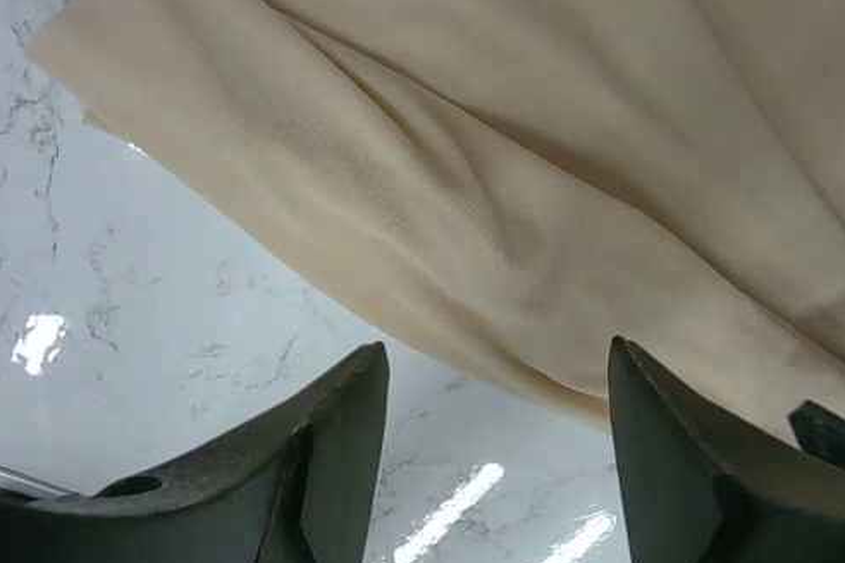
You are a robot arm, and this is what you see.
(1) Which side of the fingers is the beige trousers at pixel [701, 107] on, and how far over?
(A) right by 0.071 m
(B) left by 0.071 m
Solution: (A)
